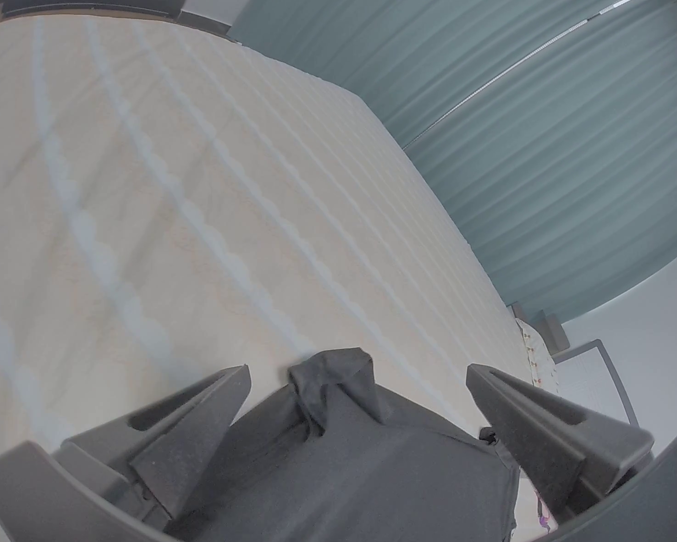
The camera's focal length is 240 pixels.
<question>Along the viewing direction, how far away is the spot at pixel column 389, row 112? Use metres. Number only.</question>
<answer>1.182</answer>
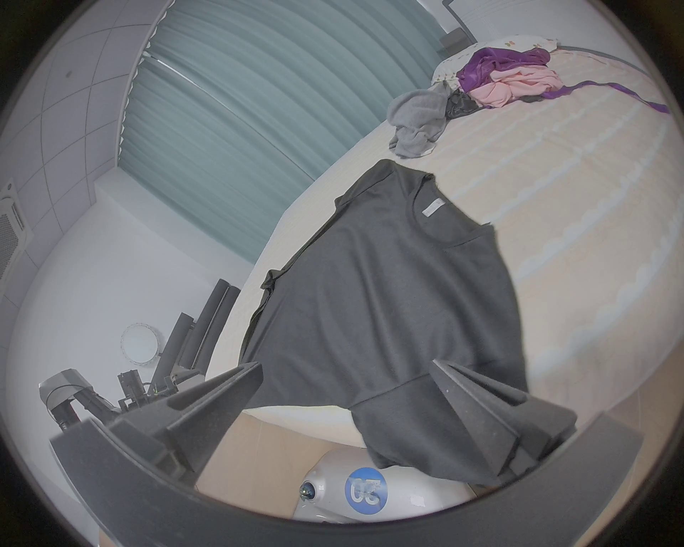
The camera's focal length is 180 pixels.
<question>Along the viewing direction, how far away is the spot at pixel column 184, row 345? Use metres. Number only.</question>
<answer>1.606</answer>
